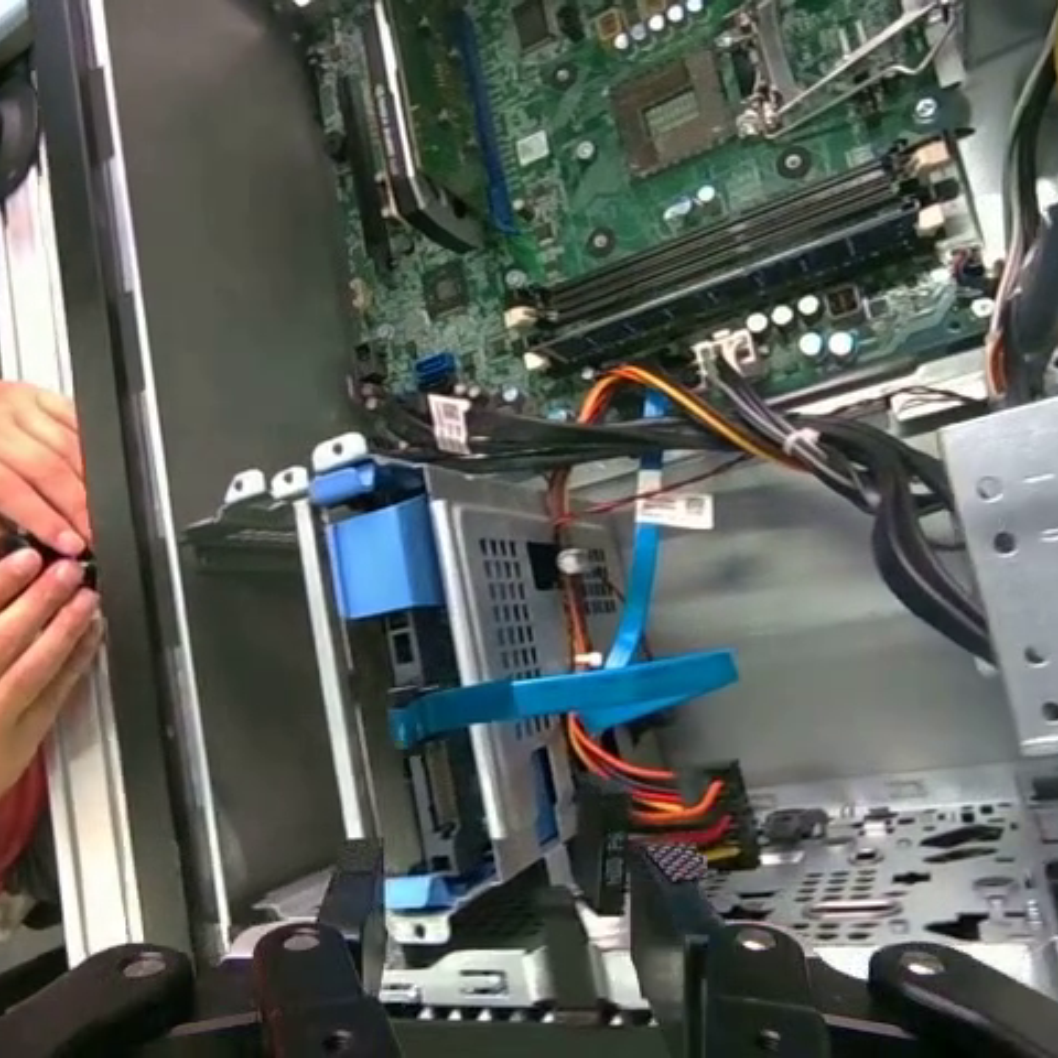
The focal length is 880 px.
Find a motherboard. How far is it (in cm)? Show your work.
Position in the image: (585, 186)
Opposite edges: (344, 208), (964, 208)
Size in the image = 964 - 344 = 620 px
Actual size ~ 25.9 cm
Distance from the camera = focal length * actual size / size in the image = 880 * 25.9 / 620 = 36.8 cm
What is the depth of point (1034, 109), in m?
0.271
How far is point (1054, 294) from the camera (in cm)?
20.1
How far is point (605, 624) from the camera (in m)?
0.305
